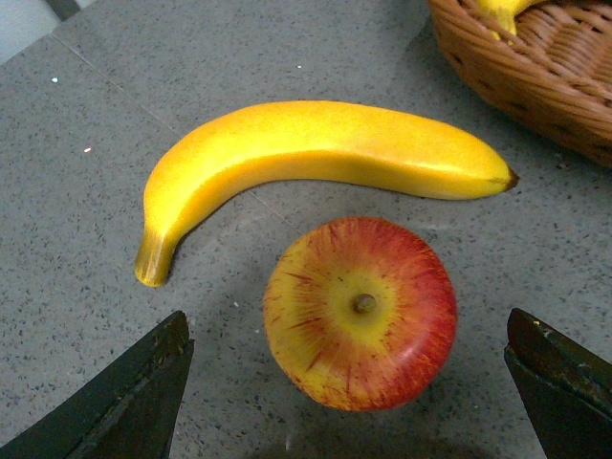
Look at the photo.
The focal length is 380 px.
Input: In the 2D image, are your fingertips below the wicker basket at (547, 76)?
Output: Yes.
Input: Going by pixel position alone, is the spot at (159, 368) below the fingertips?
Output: Yes.
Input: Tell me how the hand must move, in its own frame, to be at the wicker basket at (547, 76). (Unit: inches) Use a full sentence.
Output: Measured from the fingertips in gripper coordinates, the wicker basket at (547, 76) lies 3.6 inches right, 1.8 inches up and 3.6 inches forward.
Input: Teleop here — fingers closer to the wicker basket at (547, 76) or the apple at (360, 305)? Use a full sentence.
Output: In the comparison of the wicker basket at (547, 76) and the apple at (360, 305), the gripper's nearest is the apple.
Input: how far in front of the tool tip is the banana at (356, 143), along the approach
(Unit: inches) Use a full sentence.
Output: The banana at (356, 143) lies ahead of the gripper tips, along the gripper axis, by 3.9 inches.
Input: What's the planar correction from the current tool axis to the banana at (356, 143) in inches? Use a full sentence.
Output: Centering the claw on the banana at (356, 143) means moving it 0.5 inches right and 0.5 inches up.
